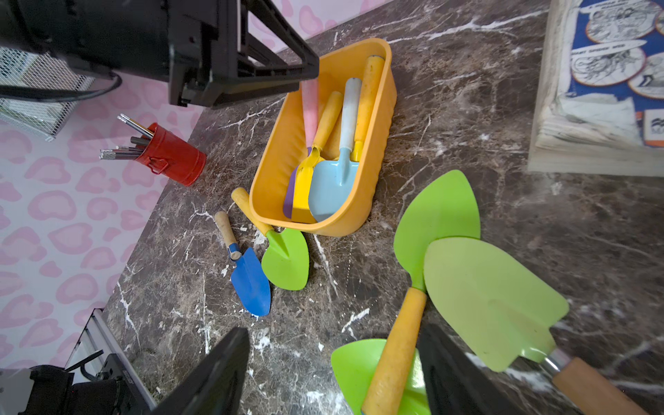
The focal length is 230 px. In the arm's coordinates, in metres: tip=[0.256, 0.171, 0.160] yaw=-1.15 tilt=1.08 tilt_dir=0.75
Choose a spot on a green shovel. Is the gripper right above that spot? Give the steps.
Green shovel: at (395, 352)
Where the gripper would land: (408, 347)
Gap right in the picture ≈ -0.010 m
Gap up in the picture ≈ -0.003 m
Picture right, in the arm's axes = (cos(yaw), sin(yaw)) = (cos(-1.15), sin(-1.15)) = (0.408, -0.913)
Picture up, in the arm's axes = (-sin(yaw), cos(yaw)) = (0.913, 0.408)
Move = gap right * picture right + gap up * picture up = -0.010 * (0.408, -0.913) + (-0.003) * (0.913, 0.408) = (-0.007, 0.008) m
Target = tip + move = (0.256, 0.171) + (-0.007, 0.008) = (0.249, 0.179) m
Length of the move = sqrt((-0.007)^2 + 0.008^2) = 0.011 m
Lined up (within 0.02 m)? 0.011 < 0.02, so yes
